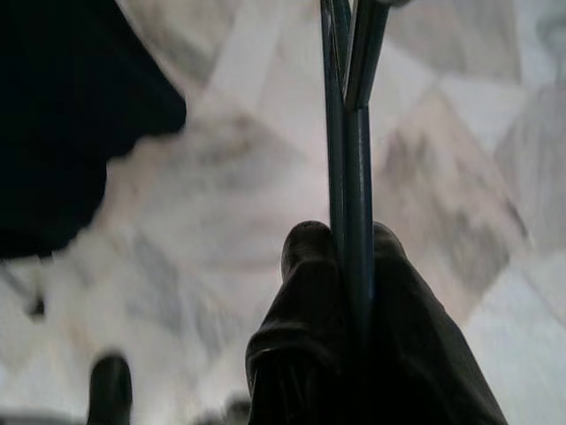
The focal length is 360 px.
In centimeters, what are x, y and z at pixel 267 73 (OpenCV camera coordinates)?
(-3.5, -28.8, 76.8)

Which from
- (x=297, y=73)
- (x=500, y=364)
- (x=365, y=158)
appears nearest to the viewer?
(x=365, y=158)

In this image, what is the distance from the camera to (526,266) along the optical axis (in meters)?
0.647

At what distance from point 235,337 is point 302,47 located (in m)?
0.610

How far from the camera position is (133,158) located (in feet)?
2.457

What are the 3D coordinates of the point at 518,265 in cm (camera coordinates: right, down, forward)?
(42.6, 10.3, 64.8)

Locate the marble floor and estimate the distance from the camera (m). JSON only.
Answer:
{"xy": [442, 177], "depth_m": 0.692}

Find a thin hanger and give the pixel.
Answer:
(349, 106)

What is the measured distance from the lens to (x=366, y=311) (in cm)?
6.5

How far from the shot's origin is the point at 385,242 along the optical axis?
0.082m

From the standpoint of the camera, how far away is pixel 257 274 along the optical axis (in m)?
0.663

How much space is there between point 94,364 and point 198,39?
0.703 m

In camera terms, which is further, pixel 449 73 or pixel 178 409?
pixel 449 73

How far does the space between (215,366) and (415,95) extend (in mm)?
663

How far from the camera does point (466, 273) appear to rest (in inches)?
25.56

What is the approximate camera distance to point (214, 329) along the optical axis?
0.646 metres

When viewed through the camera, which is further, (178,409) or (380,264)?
(178,409)

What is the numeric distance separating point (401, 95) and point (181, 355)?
0.669m

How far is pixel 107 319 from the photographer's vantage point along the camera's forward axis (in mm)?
660
